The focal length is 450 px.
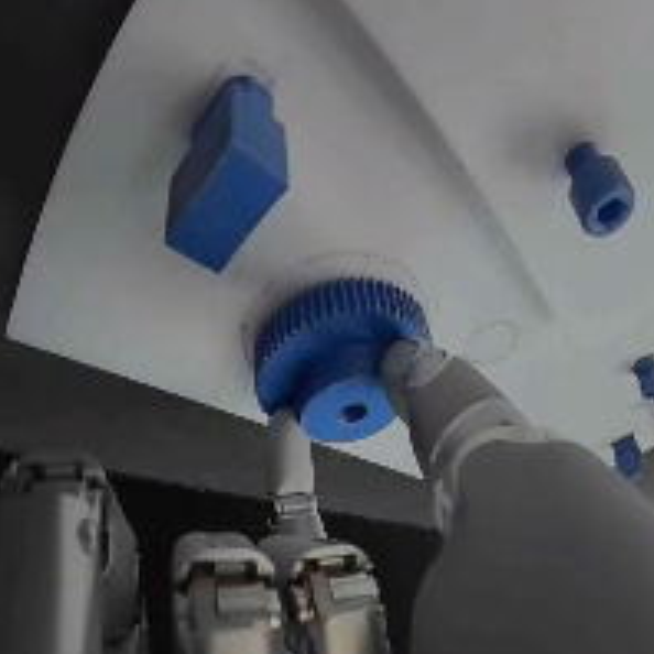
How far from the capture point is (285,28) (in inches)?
3.19

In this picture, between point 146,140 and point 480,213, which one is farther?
point 480,213

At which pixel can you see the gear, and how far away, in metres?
(322,348), 0.130 metres

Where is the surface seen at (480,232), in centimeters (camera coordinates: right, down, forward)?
(4.2, -2.3, 12.4)

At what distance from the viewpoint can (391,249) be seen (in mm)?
125

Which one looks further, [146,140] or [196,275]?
[196,275]

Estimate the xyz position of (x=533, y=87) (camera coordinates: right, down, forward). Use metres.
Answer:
(0.037, -0.039, 0.078)

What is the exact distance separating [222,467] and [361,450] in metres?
0.064

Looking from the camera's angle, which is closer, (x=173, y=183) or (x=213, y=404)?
(x=173, y=183)

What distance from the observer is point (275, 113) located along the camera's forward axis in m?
0.093

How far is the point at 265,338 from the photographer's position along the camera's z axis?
133mm

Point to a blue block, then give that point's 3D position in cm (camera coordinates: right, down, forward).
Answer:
(229,173), at (-1.6, -2.0, 7.2)

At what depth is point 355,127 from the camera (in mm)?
98

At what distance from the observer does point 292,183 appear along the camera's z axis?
105mm

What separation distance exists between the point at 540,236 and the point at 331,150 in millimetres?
53

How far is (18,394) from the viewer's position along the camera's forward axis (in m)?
0.137

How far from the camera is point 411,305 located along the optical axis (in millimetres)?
132

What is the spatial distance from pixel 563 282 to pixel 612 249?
0.65 inches

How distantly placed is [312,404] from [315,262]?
0.033 m
